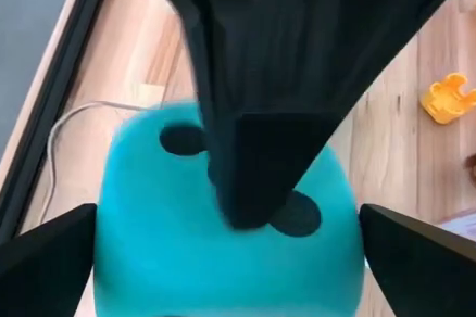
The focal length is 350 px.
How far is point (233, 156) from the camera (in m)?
0.079
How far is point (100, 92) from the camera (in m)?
0.349
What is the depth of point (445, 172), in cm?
28.8
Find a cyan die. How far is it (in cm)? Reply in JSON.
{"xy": [210, 288], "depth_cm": 9.4}
